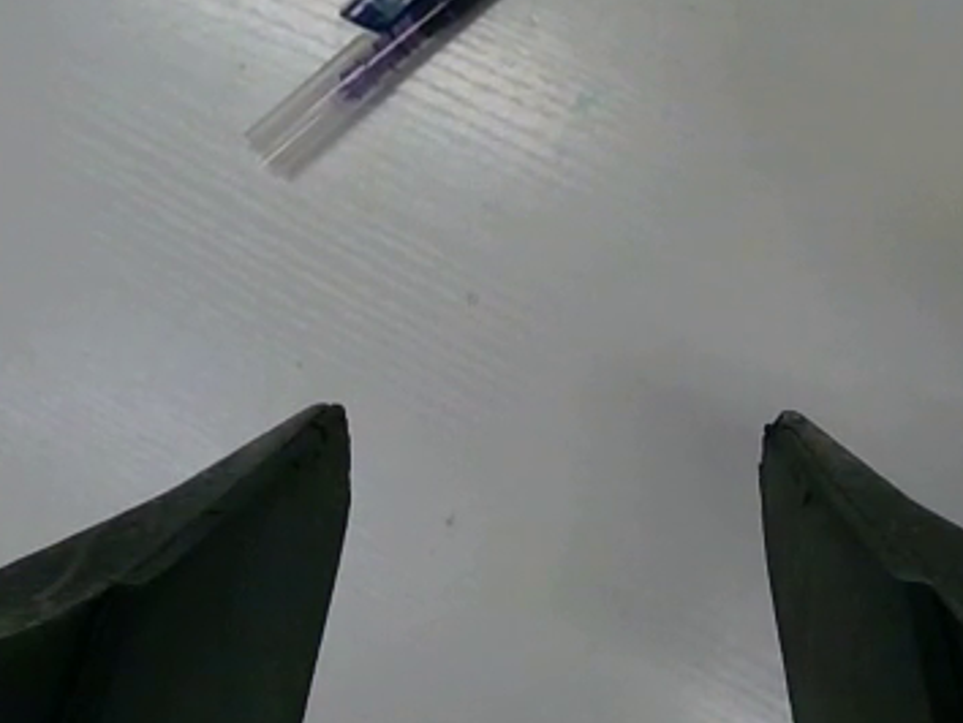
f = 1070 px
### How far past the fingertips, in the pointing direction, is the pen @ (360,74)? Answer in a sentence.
The forward offset of the pen @ (360,74) from the gripper's fingertips along the gripper's axis is 14.2 centimetres.

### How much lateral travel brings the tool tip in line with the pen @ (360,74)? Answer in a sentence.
Measured sideways from the fingers, the position of the pen @ (360,74) is 5.6 centimetres to the left.

